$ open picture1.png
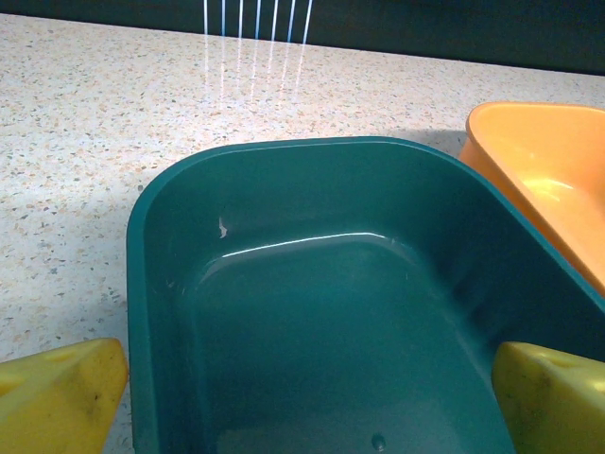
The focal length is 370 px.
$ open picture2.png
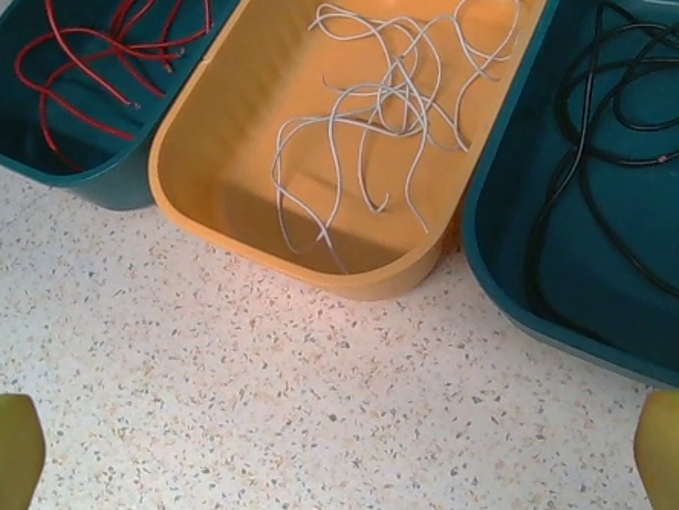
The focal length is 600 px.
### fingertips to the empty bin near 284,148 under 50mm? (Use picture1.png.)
Nope

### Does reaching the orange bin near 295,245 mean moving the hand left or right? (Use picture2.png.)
Left

